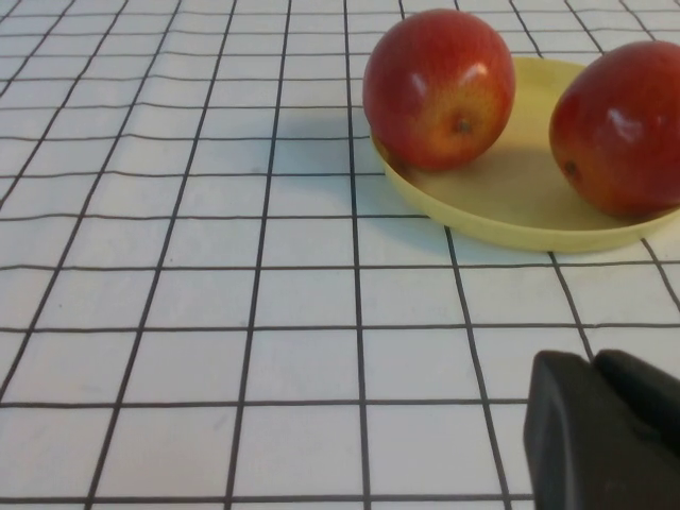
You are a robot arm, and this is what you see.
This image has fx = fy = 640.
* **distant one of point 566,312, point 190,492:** Point 566,312.
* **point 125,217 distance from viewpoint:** 13.8 inches.
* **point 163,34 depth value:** 20.9 inches.
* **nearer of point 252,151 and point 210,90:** Point 252,151.
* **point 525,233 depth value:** 12.0 inches.
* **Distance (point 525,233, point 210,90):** 10.2 inches.
